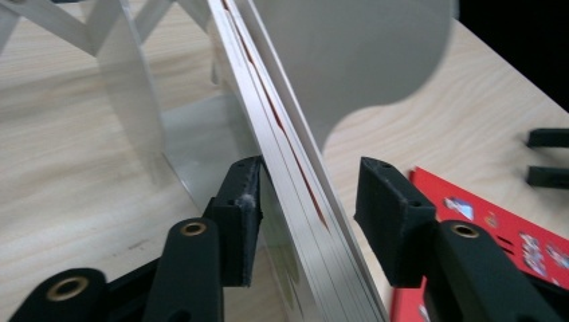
From the viewpoint of this photo, the spot at pixel (201, 42) is 30.5 centimetres away.
In the depth comparison of the spot at pixel (118, 204) and the spot at pixel (489, 224), the closer one is the spot at pixel (118, 204).
From the lens, the spot at pixel (511, 187) is about 31.0 centimetres away.
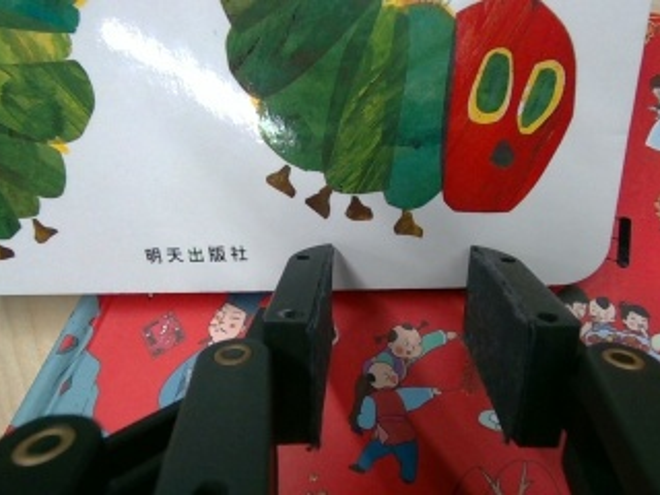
From the viewpoint of this photo, the spot at pixel (3, 405) is 12.9 centimetres away.
In the depth comparison of the spot at pixel (341, 361) and the spot at pixel (452, 161), the closer one is the spot at pixel (452, 161).
From the lens, the spot at pixel (44, 58) is about 8.8 centimetres away.
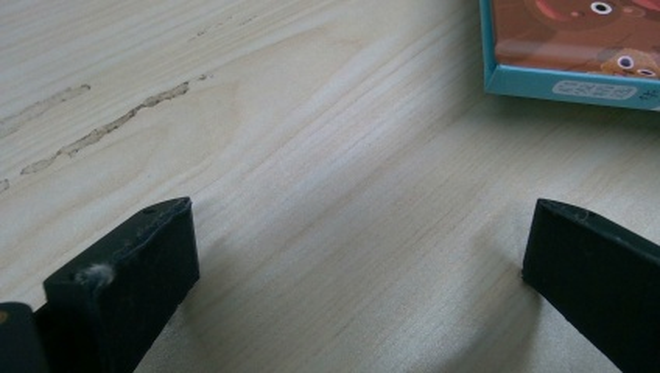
From the viewpoint of this photo, the spot at pixel (421, 316) is 9.1 centimetres away.
In the depth comparison of the spot at pixel (366, 181) and the spot at pixel (537, 67), the closer one is the spot at pixel (537, 67).
From the lens, the spot at pixel (581, 47) is about 9.1 centimetres away.
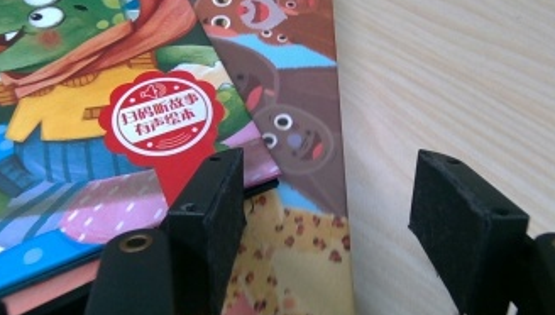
From the viewpoint of this photo, the spot at pixel (129, 144) is 10.1 centimetres away.
In the depth comparison of the spot at pixel (105, 22) and the spot at pixel (141, 183), the closer one is the spot at pixel (141, 183).
From the lens, the spot at pixel (281, 17) is about 15.5 centimetres away.
